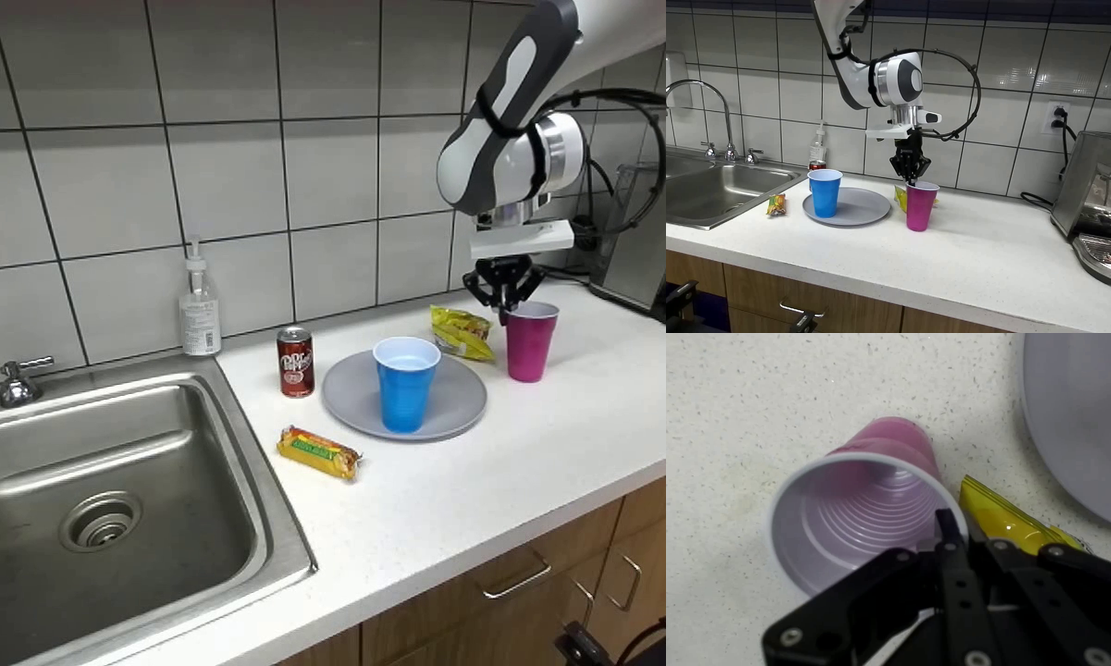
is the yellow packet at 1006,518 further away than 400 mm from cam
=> no
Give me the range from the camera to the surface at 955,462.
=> 253 mm
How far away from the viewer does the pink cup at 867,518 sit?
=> 217 mm
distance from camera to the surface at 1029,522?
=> 219 mm
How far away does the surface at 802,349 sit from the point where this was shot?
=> 237 mm
